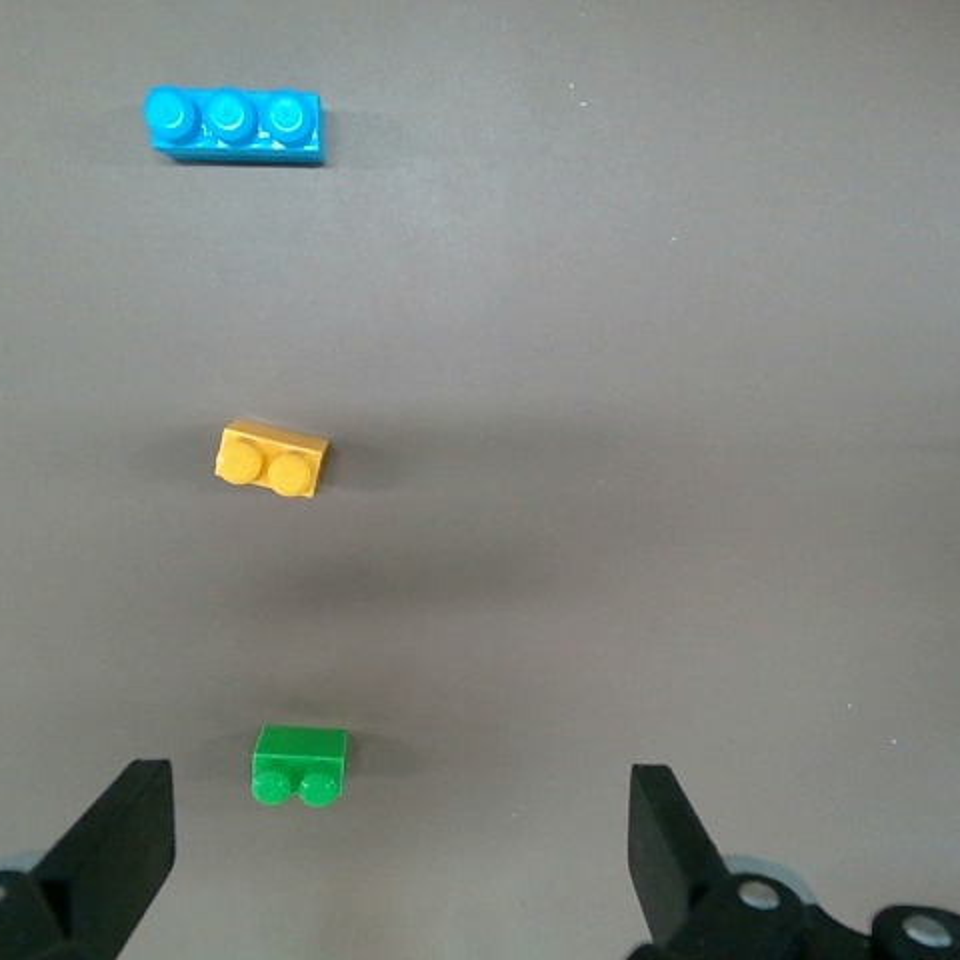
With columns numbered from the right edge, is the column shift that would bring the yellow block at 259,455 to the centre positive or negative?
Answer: Negative.
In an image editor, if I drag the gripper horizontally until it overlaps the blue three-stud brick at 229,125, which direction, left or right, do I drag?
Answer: Left.
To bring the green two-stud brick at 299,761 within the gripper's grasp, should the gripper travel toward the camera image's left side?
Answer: Yes.
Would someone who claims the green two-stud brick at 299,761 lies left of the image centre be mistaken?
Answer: No.
